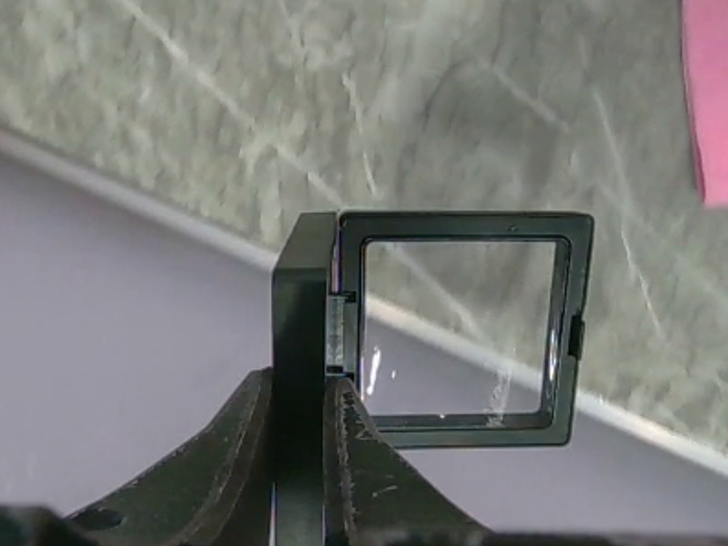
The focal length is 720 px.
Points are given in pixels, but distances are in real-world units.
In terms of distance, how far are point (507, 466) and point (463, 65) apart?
0.153m

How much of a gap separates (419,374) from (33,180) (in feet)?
0.643

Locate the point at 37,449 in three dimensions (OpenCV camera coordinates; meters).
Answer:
(-0.110, 0.060, 0.234)

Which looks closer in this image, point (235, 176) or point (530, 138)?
point (530, 138)

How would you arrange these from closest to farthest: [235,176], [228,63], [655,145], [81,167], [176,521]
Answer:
[176,521] → [655,145] → [228,63] → [235,176] → [81,167]

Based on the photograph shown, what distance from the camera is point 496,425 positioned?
8.06 inches

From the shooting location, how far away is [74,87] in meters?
0.283

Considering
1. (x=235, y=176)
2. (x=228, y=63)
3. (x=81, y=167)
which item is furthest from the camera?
(x=81, y=167)

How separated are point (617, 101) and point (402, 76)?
0.221ft

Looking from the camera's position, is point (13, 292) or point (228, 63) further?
point (13, 292)

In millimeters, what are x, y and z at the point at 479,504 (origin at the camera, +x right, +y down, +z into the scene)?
(43, 87, 267)

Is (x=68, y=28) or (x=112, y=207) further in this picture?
(x=112, y=207)

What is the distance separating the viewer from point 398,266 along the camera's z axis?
27.7 centimetres

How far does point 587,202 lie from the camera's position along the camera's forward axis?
0.788 ft

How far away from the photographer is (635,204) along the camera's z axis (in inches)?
9.28

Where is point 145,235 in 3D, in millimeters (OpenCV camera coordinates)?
(-97, -17, 317)

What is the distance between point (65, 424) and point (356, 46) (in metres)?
0.164

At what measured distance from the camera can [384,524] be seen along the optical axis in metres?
0.075

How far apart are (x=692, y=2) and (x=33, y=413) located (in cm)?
24.4

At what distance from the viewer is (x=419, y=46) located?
0.232 meters

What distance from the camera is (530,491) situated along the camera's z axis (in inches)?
10.90

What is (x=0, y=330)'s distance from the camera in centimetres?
27.2

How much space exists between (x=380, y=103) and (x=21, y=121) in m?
0.161
